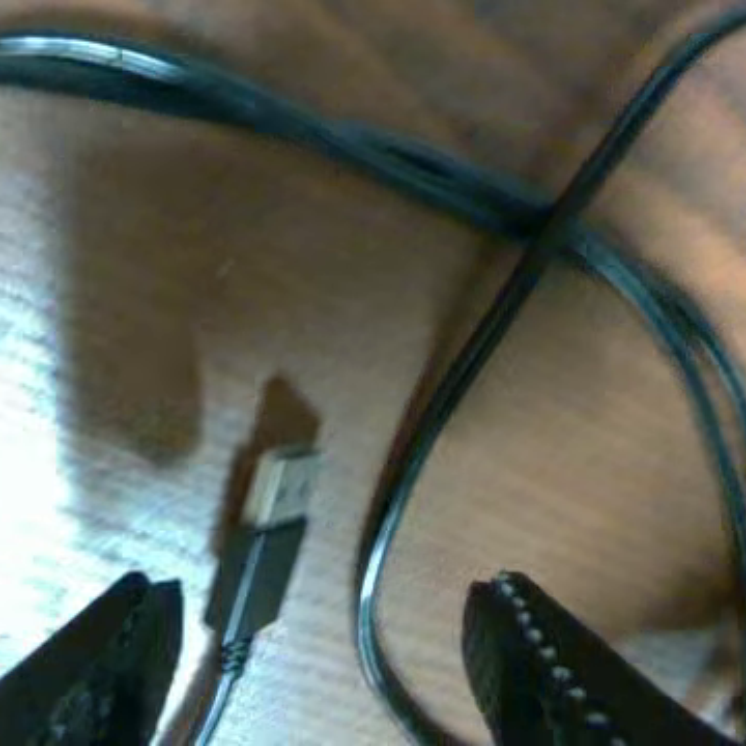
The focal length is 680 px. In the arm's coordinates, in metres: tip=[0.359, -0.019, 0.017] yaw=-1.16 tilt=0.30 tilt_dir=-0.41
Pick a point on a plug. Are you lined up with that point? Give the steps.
Plug: pixel (282, 488)
Going straight down, the gripper lands at: (288, 526)
Error right in the image ≈ -0.001 m
Error up in the image ≈ 0.007 m
Image right, in the arm's axes = (cos(yaw), sin(yaw)) = (cos(-1.16), sin(-1.16)) = (0.399, -0.917)
Image up, in the arm's axes = (-sin(yaw), cos(yaw)) = (0.917, 0.399)
Move = error right * image right + error up * image up = -0.001 * (0.399, -0.917) + 0.007 * (0.917, 0.399) = (0.006, 0.004) m
Goal = tip + move = (0.359, -0.019) + (0.006, 0.004) = (0.365, -0.015) m
Length of the move = sqrt(0.006^2 + 0.004^2) = 0.007 m
Lined up (within 0.02 m)? 0.007 < 0.02, so yes
